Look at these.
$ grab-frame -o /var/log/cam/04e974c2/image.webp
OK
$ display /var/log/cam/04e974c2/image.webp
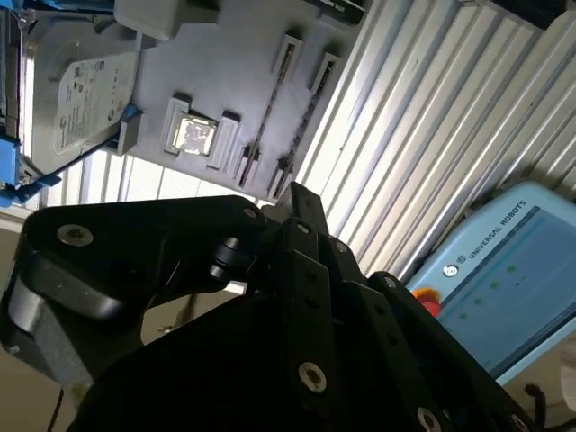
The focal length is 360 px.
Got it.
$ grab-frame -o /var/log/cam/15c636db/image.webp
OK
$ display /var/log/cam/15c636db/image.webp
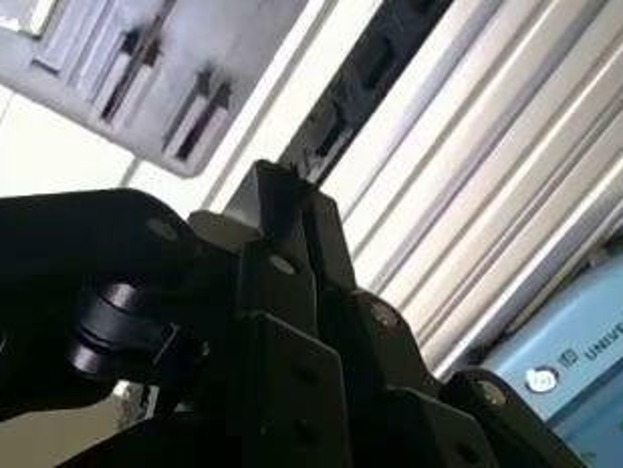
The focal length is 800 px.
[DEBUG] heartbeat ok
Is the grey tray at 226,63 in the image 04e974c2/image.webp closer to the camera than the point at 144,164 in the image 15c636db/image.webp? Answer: yes
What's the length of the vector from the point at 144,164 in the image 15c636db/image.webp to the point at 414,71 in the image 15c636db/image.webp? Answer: 13.2 cm
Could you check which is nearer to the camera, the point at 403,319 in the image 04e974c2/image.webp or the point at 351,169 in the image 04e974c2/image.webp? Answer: the point at 403,319 in the image 04e974c2/image.webp
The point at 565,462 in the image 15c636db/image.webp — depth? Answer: 10.7 cm
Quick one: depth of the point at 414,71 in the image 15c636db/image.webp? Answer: 36.2 cm
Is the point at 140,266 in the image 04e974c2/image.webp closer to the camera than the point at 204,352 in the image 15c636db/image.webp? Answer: yes
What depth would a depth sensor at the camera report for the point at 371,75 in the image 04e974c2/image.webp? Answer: 32.6 cm
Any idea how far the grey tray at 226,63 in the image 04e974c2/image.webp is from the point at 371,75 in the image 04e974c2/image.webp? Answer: 13.2 cm
